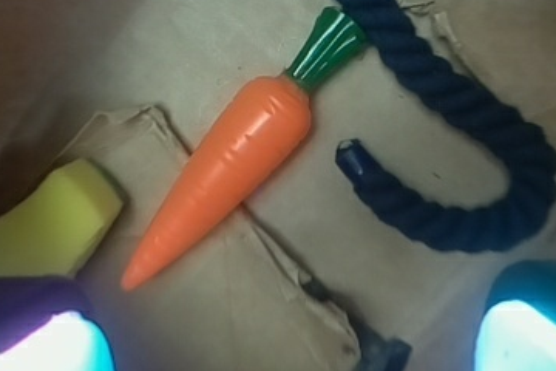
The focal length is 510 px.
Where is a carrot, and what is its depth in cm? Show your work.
Location: (260, 129)
Endpoints: (123, 288), (351, 21)
Apparent size = √((351 − 123)² + (288 − 21)²) = 351 px
Actual size ≈ 12.6 cm
Distance from the camera = focal length × actual size / apparent size = 510 × 12.6 / 351 = 18.3 cm
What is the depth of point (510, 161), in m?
0.180
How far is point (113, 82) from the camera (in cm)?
20.2
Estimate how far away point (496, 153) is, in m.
0.183
